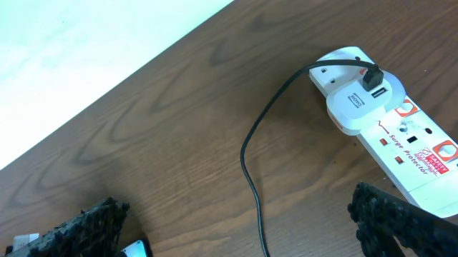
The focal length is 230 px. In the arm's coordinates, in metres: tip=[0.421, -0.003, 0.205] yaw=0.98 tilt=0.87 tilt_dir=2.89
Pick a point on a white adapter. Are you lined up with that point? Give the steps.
White adapter: pixel (412, 149)
Spot straight below the gripper: (293, 216)
Gap right in the image ≈ 0.127 m
Gap up in the image ≈ 0.062 m
Image right, in the arm's axes = (cos(yaw), sin(yaw)) = (cos(0.98), sin(0.98)) = (0.557, 0.830)
Image up, in the arm's axes = (-sin(yaw), cos(yaw)) = (-0.830, 0.557)
Move = gap right × image right + gap up × image up = 0.127 × (0.557, 0.830) + 0.062 × (-0.830, 0.557) = (0.019, 0.140) m
Goal = tip + move = (0.421, -0.003) + (0.019, 0.140) = (0.440, 0.137) m
Length of the move = √(0.019² + 0.140²) = 0.141 m
Lined up (within 0.02 m)? 0.141 ≥ 0.02, so no
